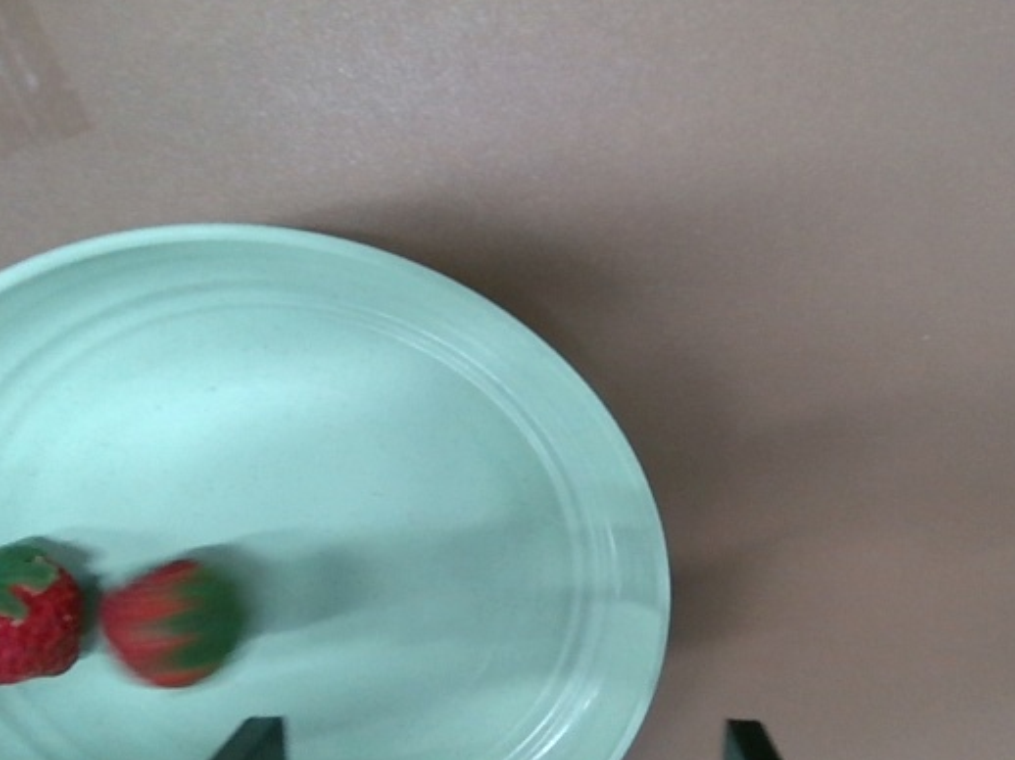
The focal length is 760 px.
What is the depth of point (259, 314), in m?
0.177
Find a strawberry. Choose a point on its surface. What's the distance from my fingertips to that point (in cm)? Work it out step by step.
Where the fingertips would meet: at (507, 738), depth: about 16.4 cm
Strawberry: at (2, 619), depth: about 17.9 cm
Ahead = object depth - fingertip depth = 17.9 - 16.4 = 1.5 cm
Right of the fingertips: about -12.1 cm
Down from the fingertips: about -2.2 cm
Distance = sqrt(ahead^2 + right^2 + down^2) = sqrt(1.5^2 + (-12.1)^2 + (-2.2)^2) = 12.4 cm
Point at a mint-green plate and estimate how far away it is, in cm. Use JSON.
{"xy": [298, 402], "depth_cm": 18.8}
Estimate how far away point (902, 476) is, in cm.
22.0
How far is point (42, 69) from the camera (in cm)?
16.2
